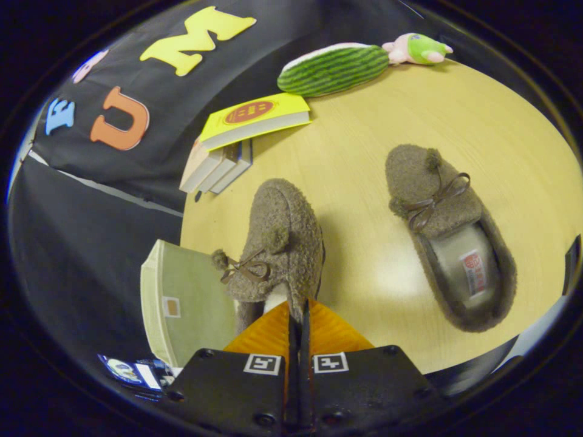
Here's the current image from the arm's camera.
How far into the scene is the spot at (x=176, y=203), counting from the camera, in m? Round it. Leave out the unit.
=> 1.01
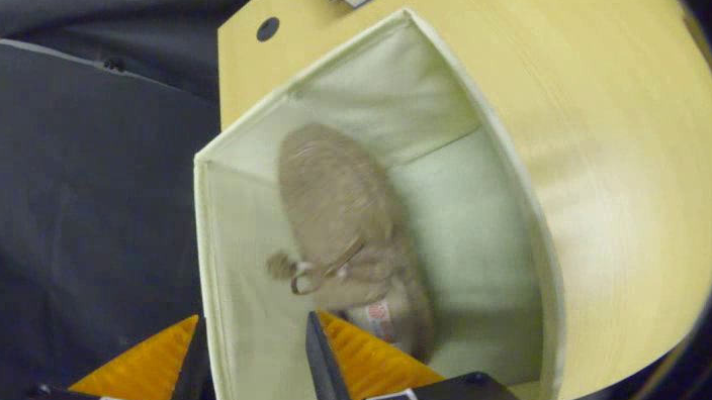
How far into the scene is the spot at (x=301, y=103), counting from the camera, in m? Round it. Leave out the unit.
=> 0.20
